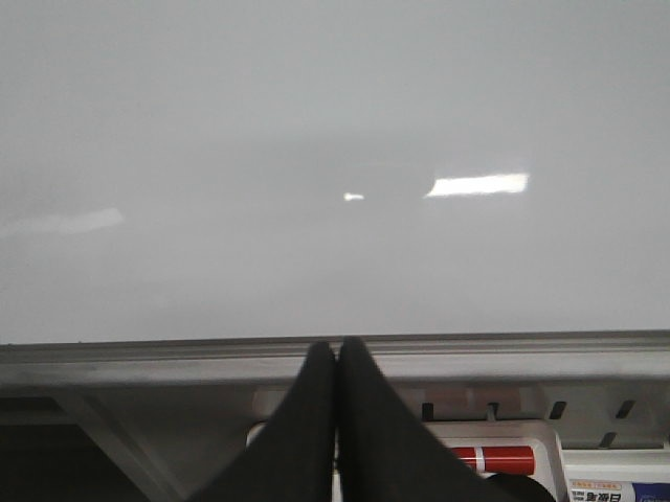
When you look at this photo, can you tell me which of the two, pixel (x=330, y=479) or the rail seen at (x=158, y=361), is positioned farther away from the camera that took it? rail seen at (x=158, y=361)
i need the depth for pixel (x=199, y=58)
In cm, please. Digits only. 21.6
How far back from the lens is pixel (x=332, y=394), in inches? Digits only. 3.5
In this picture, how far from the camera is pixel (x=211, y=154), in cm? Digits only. 22.3
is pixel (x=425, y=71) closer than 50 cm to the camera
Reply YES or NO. YES
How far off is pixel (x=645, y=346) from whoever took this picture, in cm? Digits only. 20.6
